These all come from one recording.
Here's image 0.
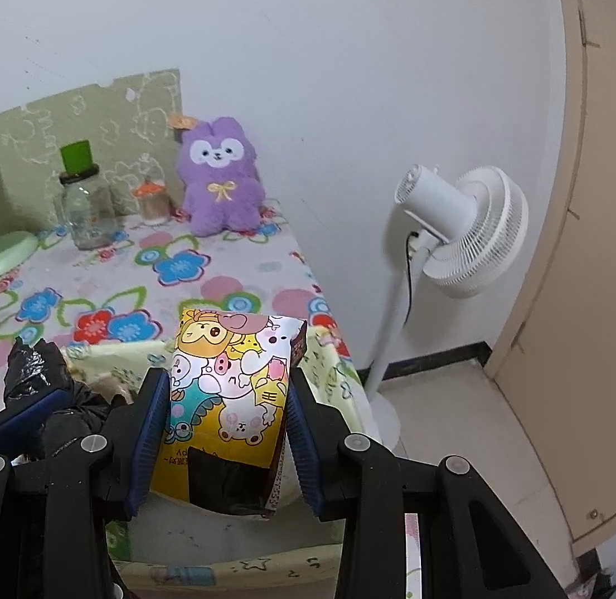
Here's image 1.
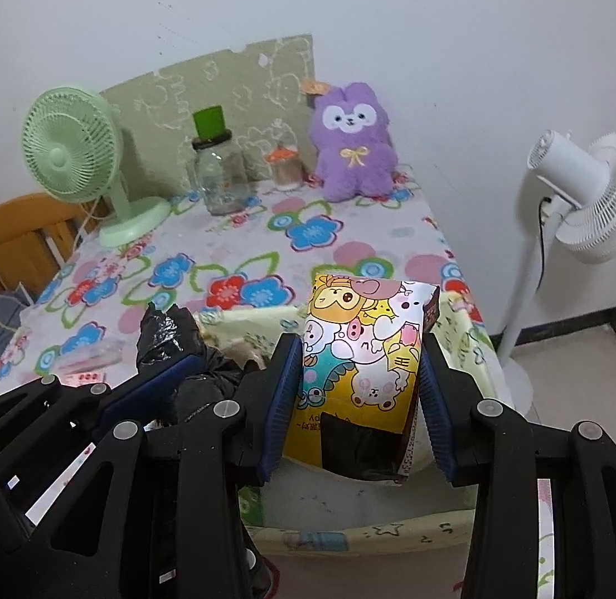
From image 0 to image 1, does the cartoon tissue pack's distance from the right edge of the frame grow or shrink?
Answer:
shrink
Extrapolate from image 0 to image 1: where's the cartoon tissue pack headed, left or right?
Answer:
right
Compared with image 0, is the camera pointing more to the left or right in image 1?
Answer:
left
